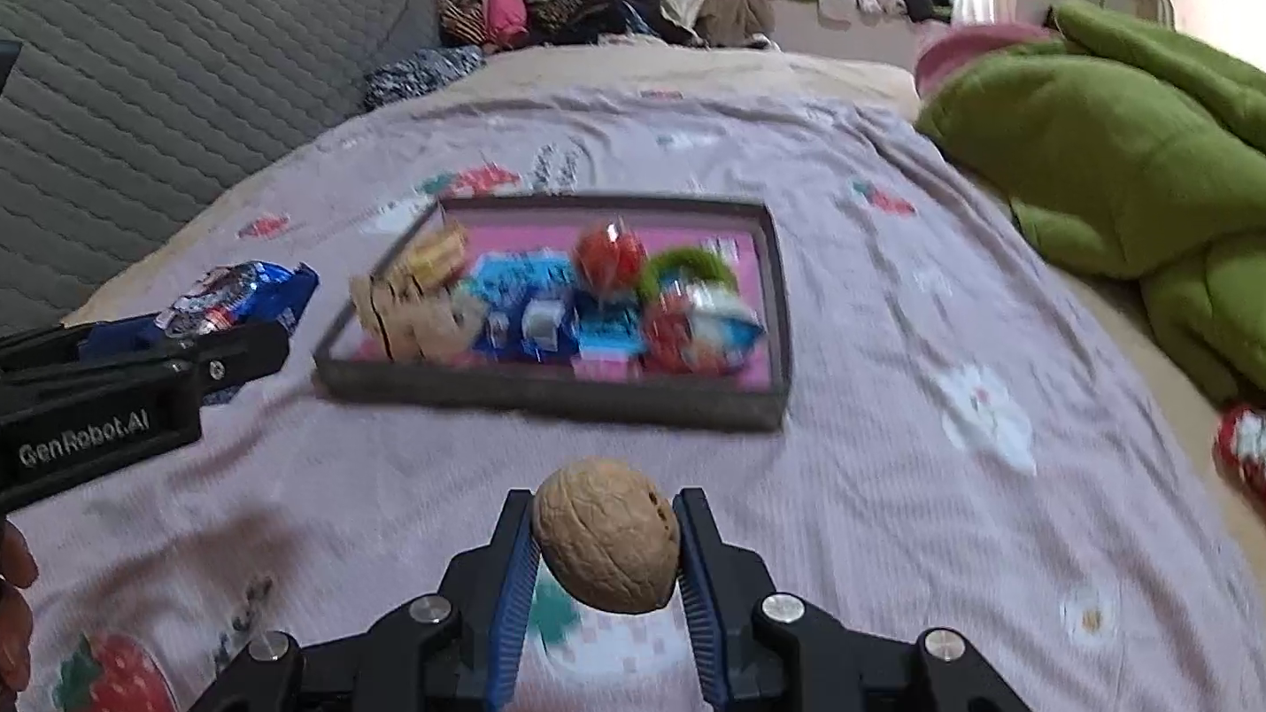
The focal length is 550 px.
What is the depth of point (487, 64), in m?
1.372
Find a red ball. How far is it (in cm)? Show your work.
Position in the image: (611, 256)
Opposite edges: (579, 275), (642, 243)
Apparent size = √((642 - 579)² + (275 - 243)²) = 71 px
True size ≈ 4.7 cm
Distance = focal length × true size / apparent size = 550 × 4.7 / 71 = 36.4 cm
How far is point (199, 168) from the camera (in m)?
0.684
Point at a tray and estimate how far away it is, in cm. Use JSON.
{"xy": [748, 400], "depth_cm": 28.4}
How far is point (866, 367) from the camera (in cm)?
32.2
